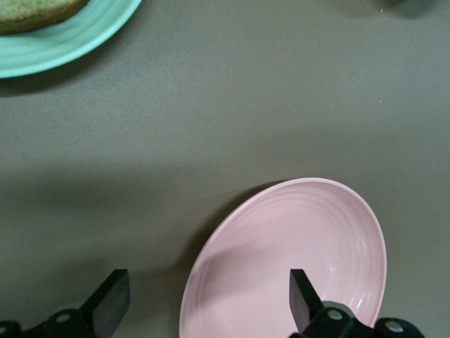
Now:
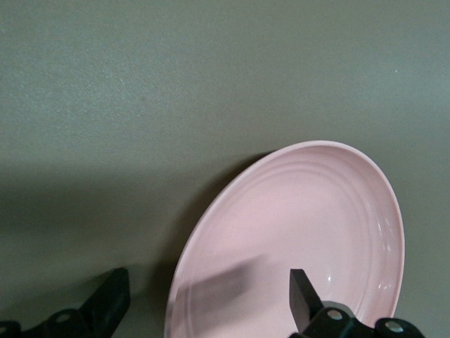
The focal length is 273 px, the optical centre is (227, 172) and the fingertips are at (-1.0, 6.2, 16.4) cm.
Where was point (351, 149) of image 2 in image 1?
[341, 186]
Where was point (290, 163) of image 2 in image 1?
[289, 194]
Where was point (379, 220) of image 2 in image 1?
[364, 238]
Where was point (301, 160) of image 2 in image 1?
[299, 190]
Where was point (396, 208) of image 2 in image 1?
[378, 231]
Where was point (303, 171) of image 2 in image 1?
[301, 199]
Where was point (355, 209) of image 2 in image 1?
[344, 229]
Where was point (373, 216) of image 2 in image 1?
[359, 234]
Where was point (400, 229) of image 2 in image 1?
[382, 247]
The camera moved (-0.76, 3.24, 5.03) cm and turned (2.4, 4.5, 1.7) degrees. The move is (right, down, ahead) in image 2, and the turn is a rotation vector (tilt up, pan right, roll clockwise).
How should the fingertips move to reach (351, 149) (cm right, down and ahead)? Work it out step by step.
Match in image 1: (341, 186)
Lens distortion: small
Corrected for the turn = (341, 186) rotated by (-2.4, -4.5, -1.7) degrees = (317, 194)
Parallax in y = 194 - 149 = 45 px
Pixels from centre = 194 - 172 = 22 px
Depth = (focal length × move down - pixels from centre × move ahead) / parallax = (273 × 3.24 - 22 × 5.03) / 45 = (884.52 - 110.66) / 45 = 773.86 / 45 = 17.2 cm
Right of the camera = (x - centre x) × depth / focal length = (351 - 227) × 17.2 / 273 = 7.8 cm
Down from the camera = (y - centre y) × depth / focal length = (149 - 172) × 17.2 / 273 = -1.4 cm
Offset = (right, down, depth) - fingertips = (7.8, -1.4, 17.2) - (-1.0, 6.2, 16.4) = (8.8, -7.6, 0.8) cm
Would closing now pinch that exact spot? no
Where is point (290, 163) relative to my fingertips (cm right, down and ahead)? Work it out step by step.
Match in image 1: (289, 194)
Lens distortion: small
Corrected for the turn = (289, 194) rotated by (-2.4, -4.5, -1.7) degrees = (268, 204)
Parallax in y = 204 - 163 = 41 px
Pixels from centre = 204 - 172 = 32 px
Depth = (focal length × move down - pixels from centre × move ahead) / parallax = (273 × 3.24 - 32 × 5.03) / 41 = (884.52 - 160.96) / 41 = 723.56 / 41 = 17.6 cm
Right of the camera = (x - centre x) × depth / focal length = (290 - 227) × 17.6 / 273 = 4.1 cm
Down from the camera = (y - centre y) × depth / focal length = (163 - 172) × 17.6 / 273 = -0.6 cm
Offset = (right, down, depth) - fingertips = (4.1, -0.6, 17.6) - (-1.0, 6.2, 16.4) = (5.1, -6.8, 1.2) cm
Would closing now pinch that exact spot? no
